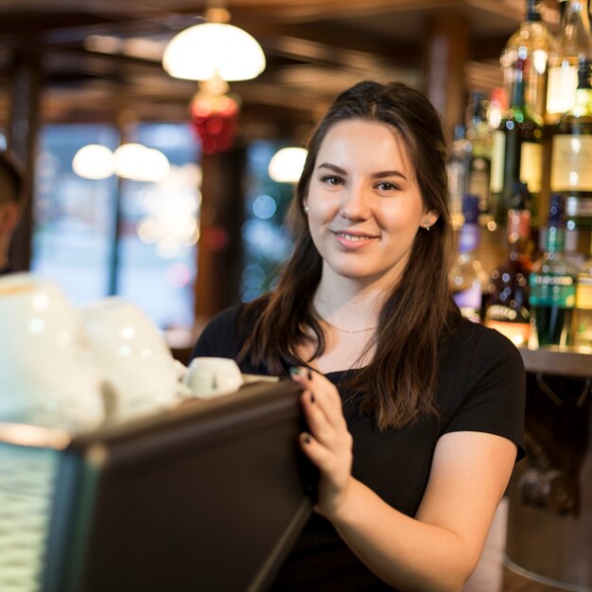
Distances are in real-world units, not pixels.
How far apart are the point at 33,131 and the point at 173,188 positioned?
12.0 feet

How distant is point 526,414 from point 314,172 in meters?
0.73

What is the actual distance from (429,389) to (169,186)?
9.41 metres

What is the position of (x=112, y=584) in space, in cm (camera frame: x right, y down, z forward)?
(-11, 18, 59)

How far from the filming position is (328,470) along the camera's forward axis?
919mm

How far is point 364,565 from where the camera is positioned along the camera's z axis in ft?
4.40

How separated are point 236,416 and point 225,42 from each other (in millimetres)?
3822

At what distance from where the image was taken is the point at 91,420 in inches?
24.7

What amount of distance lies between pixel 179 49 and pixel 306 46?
2.25 meters

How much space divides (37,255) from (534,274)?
945 centimetres

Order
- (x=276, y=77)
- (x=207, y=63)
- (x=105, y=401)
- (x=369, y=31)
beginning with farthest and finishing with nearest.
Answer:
(x=276, y=77), (x=369, y=31), (x=207, y=63), (x=105, y=401)

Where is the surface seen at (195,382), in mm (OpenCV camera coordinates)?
(-88, 75, 839)

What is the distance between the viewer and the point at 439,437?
139cm

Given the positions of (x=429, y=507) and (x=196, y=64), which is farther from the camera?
(x=196, y=64)

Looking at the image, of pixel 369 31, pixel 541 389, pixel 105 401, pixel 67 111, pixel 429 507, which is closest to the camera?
pixel 105 401

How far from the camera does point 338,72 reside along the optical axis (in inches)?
298

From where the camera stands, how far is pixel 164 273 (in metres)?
10.8

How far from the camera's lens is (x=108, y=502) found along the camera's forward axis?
57 centimetres

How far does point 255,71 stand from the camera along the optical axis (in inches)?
179

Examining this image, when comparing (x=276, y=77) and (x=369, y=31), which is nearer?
(x=369, y=31)

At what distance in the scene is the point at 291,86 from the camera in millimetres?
8297

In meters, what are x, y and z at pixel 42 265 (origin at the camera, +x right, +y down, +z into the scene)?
(-2.84, -0.34, 10.77)

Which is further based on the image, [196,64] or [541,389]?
[196,64]
